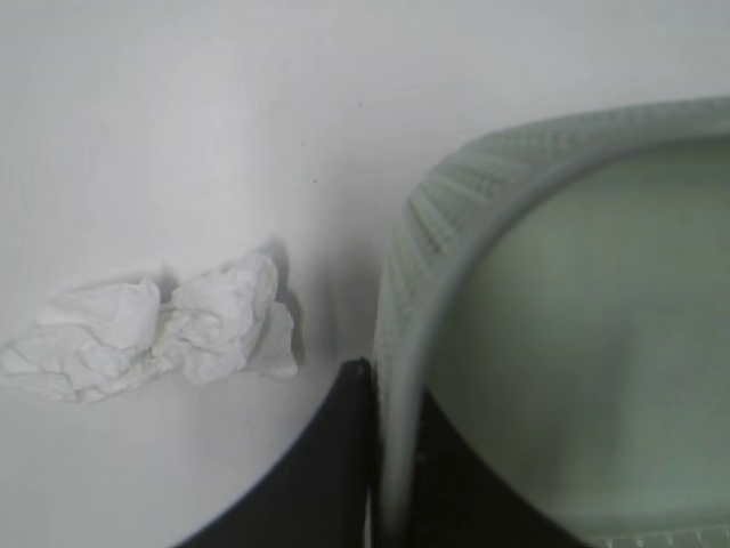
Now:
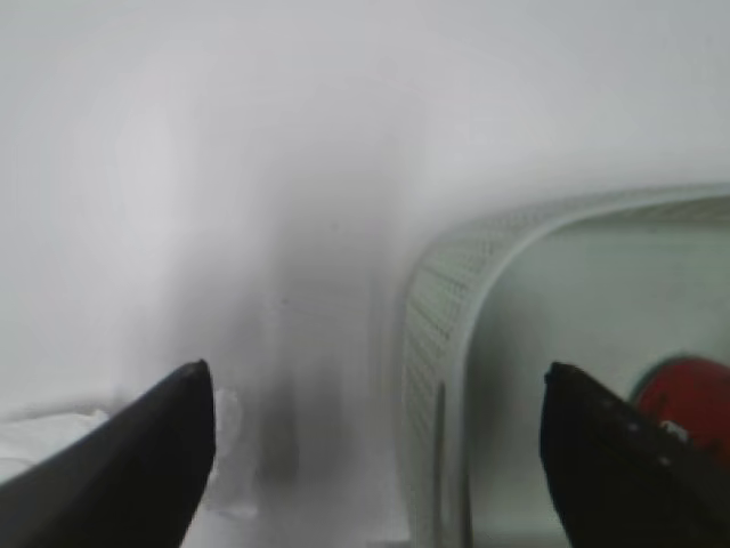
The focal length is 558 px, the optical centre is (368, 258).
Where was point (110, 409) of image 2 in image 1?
[158, 284]
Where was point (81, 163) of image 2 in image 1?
[112, 46]
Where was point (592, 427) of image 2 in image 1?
on the gripper
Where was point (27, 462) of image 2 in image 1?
[82, 326]
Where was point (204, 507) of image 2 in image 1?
[249, 366]
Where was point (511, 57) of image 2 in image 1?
out of view
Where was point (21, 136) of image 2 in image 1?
[55, 22]
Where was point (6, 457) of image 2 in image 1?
[65, 323]
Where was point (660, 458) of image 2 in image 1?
on the gripper
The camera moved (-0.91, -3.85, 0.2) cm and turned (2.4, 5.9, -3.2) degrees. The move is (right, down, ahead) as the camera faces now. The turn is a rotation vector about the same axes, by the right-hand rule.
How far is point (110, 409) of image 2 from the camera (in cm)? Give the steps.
Match in image 1: (158, 284)
Lens distortion: small
Without the rotation = (158, 284) rotated by (-2.4, -5.9, 3.2) degrees = (87, 295)
Shift in y = 295 - 409 = -114 px
Pixels from centre = 295 - 258 = 37 px
Depth = (focal length * move down - pixels from centre * move ahead) / shift = (558 * (-3.85) - 37 * 0.2) / (-114) = (-2148.3 - 7.4) / (-114) = -2155.7 / (-114) = 18.9 cm
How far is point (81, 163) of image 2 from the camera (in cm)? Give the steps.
Match in image 1: (112, 46)
Lens distortion: small
Without the rotation = (112, 46) rotated by (-2.4, -5.9, 3.2) degrees = (56, 46)
Shift in y = 46 - 163 = -117 px
Pixels from centre = 46 - 258 = -212 px
Depth = (focal length * move down - pixels from centre * move ahead) / shift = (558 * (-3.85) - (-212) * 0.2) / (-117) = (-2148.3 - (-42.4)) / (-117) = -2105.9 / (-117) = 18.0 cm
